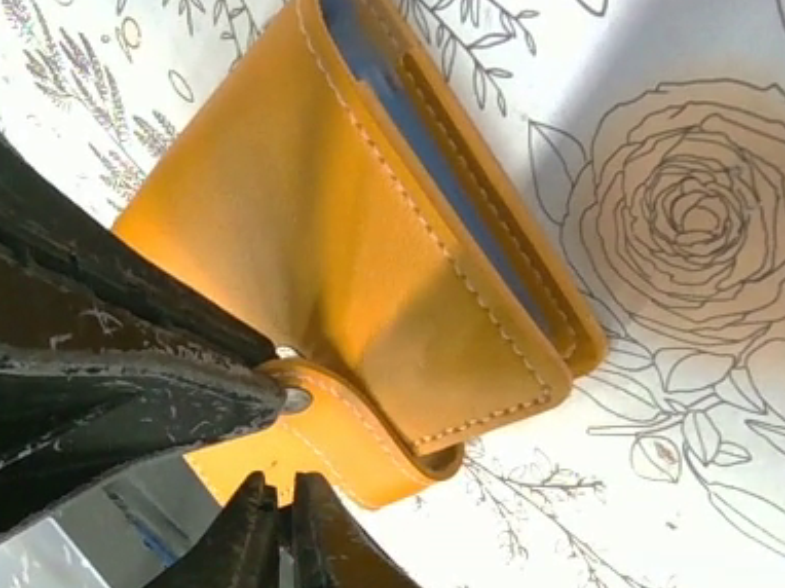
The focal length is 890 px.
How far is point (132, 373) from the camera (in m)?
0.12
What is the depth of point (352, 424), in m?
0.17
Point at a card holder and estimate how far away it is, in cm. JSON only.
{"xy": [327, 206], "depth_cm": 14.3}
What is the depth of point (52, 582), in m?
0.40
